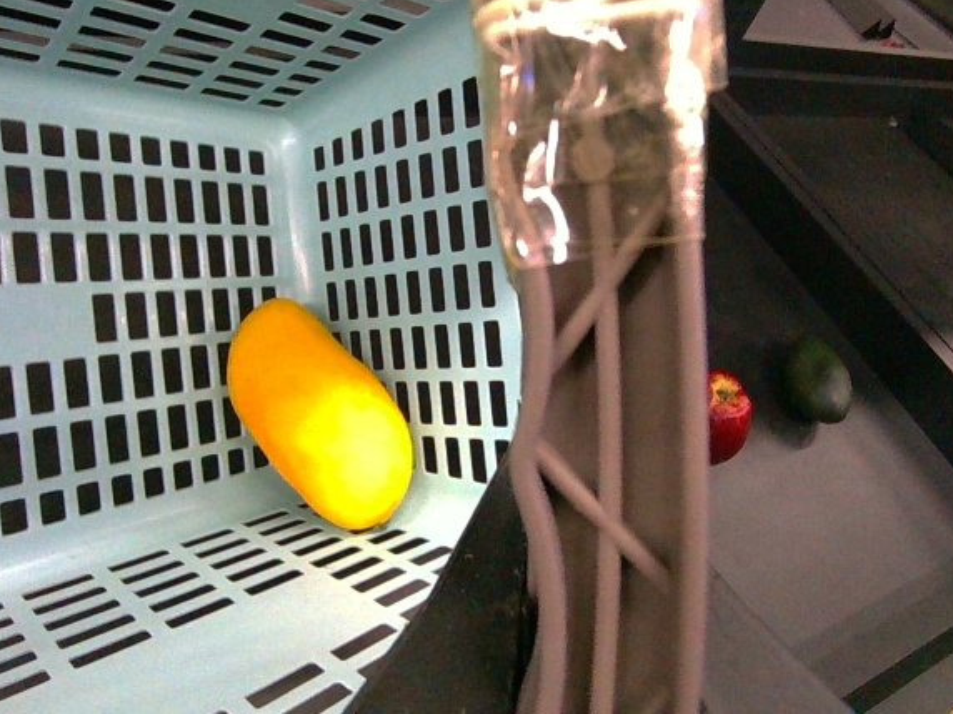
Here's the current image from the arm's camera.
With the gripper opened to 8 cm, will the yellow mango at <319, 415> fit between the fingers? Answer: yes
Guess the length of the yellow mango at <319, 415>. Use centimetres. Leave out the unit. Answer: 10.5
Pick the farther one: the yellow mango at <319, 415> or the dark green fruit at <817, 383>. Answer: dark green fruit
